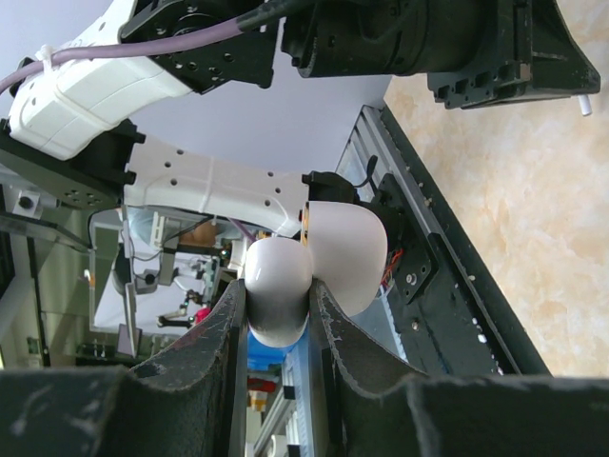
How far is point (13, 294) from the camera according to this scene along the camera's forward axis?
4081mm

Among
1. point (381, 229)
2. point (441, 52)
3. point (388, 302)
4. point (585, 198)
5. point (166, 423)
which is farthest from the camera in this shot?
point (388, 302)

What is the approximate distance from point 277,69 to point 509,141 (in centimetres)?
44.1

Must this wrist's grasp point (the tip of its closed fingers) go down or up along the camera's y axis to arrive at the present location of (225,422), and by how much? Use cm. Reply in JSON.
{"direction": "down", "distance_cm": 1.9}

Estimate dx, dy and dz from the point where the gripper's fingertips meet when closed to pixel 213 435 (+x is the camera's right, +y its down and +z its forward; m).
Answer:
(-0.008, 0.015, -0.078)

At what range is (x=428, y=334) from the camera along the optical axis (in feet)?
1.459

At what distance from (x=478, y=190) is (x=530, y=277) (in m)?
0.112

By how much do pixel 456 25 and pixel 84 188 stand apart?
34.0 cm

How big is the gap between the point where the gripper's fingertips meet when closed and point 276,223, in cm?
32.1

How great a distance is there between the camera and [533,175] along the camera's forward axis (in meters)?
0.354

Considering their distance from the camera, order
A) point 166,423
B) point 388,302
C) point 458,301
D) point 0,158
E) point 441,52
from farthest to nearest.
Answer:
point 388,302, point 458,301, point 0,158, point 441,52, point 166,423

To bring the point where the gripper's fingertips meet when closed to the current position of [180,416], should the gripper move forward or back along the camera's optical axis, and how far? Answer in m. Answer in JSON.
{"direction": "back", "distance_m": 0.098}

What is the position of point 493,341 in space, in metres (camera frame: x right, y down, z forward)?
(0.167, 0.100, 0.366)

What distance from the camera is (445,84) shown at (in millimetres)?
287

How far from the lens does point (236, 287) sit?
0.130 meters

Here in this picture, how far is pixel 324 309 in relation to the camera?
111 millimetres

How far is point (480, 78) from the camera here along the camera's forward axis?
260 mm

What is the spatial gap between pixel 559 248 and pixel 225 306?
0.298 meters

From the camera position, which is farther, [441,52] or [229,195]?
[229,195]

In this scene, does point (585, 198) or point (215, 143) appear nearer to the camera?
point (585, 198)

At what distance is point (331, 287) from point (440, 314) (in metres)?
0.329

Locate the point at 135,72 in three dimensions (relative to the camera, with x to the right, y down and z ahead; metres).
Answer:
(-0.107, -0.098, 0.257)

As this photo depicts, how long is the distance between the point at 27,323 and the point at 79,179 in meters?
4.925

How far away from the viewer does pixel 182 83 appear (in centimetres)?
25.9

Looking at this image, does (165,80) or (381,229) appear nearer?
(381,229)

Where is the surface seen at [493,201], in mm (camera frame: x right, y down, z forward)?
(180, -26, 396)

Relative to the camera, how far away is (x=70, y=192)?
0.393 meters
